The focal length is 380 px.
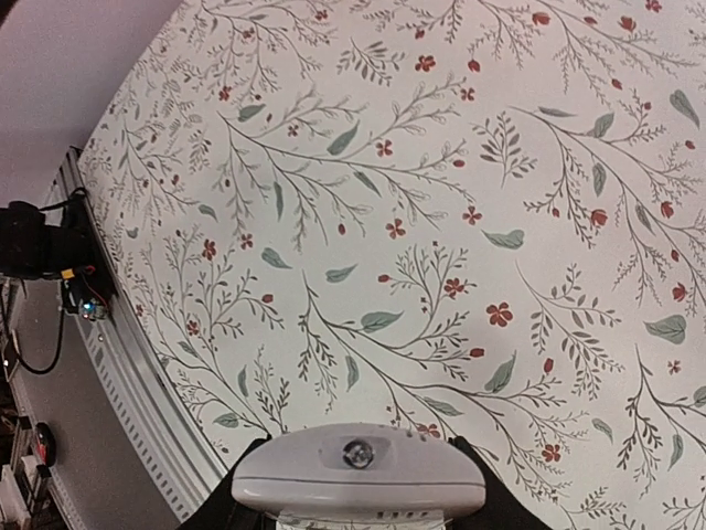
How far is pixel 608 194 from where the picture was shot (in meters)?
0.21

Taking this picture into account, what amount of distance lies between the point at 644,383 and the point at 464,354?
129 mm

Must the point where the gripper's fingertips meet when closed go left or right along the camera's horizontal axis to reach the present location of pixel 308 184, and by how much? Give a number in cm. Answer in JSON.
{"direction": "left", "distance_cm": 3.8}

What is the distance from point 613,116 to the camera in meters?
0.21

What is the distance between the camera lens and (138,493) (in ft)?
1.19

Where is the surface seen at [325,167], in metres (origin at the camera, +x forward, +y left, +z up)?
(0.292, 0.023, 0.076)

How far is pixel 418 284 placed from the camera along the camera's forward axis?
0.840ft

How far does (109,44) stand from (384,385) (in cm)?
59.2

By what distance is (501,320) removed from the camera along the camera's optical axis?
0.762ft

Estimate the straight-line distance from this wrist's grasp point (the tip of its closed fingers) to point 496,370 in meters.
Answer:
0.17

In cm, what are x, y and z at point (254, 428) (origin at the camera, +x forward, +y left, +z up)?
(30.0, 8.8, -14.4)

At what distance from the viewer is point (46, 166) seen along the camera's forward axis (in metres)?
0.49

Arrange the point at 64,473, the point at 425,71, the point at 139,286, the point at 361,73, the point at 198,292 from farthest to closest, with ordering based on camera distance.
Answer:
1. the point at 64,473
2. the point at 139,286
3. the point at 198,292
4. the point at 361,73
5. the point at 425,71

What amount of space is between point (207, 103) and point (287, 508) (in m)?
0.39

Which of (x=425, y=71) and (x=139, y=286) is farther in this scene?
(x=139, y=286)

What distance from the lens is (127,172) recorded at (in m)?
0.41

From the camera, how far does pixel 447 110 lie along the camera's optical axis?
257 mm

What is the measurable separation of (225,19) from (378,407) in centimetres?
44.4

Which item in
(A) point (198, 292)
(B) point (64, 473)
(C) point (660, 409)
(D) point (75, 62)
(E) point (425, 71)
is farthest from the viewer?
(B) point (64, 473)

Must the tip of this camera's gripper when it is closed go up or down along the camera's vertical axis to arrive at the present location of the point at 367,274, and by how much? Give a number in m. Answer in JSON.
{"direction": "up", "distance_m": 0.045}

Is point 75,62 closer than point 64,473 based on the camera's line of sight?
Yes

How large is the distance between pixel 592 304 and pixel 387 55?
245 millimetres

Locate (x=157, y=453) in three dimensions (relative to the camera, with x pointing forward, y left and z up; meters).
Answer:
(0.350, 0.224, -0.215)

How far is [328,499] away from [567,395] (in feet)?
0.69

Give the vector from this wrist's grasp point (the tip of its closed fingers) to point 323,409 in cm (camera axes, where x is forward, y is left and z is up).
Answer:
(18.3, 2.5, -6.0)

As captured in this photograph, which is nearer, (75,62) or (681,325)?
(681,325)

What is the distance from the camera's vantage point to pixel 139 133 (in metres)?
0.41
